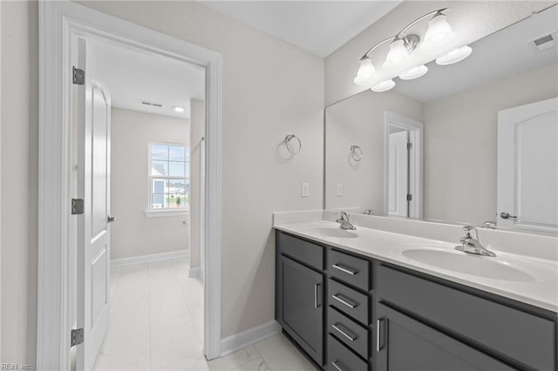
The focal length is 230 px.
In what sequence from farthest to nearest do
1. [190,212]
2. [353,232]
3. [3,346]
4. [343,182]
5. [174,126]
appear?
[174,126] → [190,212] → [343,182] → [353,232] → [3,346]

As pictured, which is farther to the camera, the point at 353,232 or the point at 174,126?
the point at 174,126

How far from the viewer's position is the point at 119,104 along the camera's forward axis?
337cm

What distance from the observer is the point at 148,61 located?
2248 millimetres

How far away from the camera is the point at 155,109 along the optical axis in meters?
3.60

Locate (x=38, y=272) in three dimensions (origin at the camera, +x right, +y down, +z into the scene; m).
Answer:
(-1.19, 0.43, 1.13)

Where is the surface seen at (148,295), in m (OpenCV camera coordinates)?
(-1.43, 1.21, 2.53)

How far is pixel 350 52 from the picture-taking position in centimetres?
193

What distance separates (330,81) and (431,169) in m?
1.21

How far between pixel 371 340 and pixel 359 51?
1.98 m

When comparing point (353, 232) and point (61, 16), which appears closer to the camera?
point (61, 16)

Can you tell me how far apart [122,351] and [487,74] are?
2859mm

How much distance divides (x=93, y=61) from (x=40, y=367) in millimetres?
1840

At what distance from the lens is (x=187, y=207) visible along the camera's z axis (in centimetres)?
416

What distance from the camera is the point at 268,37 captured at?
1863mm

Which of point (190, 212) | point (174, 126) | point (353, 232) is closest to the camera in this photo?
point (353, 232)

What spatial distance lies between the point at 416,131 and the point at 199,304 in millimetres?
2479

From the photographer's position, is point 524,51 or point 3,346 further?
point 524,51

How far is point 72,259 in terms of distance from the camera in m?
1.28

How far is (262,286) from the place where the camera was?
6.01 feet

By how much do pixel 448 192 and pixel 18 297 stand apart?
2.23 metres

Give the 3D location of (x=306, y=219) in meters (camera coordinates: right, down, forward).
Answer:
(0.24, 0.30, 2.04)

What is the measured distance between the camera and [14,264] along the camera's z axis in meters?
1.00
